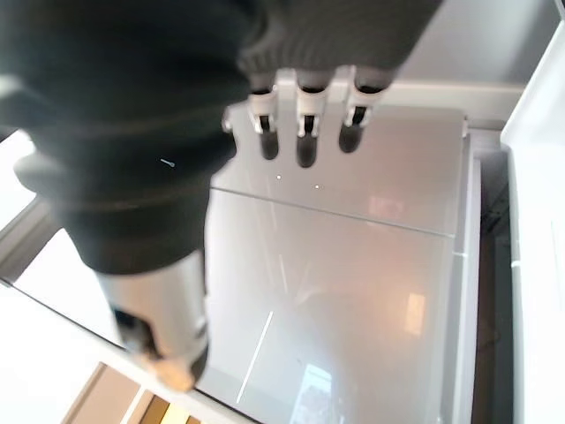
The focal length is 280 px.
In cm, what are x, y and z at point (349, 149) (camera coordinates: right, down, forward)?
(5.2, -5.0, 18.2)

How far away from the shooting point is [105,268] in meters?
0.06

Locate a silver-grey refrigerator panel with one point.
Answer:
(353, 264)

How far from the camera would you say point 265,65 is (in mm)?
71

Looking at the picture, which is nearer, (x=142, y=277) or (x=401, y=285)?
(x=142, y=277)

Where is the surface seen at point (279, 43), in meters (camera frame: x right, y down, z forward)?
(0.002, -0.042, 0.064)

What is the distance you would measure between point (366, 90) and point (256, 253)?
497mm

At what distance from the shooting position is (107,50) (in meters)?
0.04

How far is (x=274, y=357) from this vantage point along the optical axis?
0.49m

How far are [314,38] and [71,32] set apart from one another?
49 mm

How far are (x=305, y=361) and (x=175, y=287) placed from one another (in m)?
0.47

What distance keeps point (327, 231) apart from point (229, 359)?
31.4cm

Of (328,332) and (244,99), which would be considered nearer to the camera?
(244,99)

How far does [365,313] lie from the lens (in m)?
0.50

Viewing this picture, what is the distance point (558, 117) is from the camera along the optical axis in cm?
47.9

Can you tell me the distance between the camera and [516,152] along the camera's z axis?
0.57m

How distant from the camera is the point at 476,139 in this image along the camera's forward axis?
0.65 meters
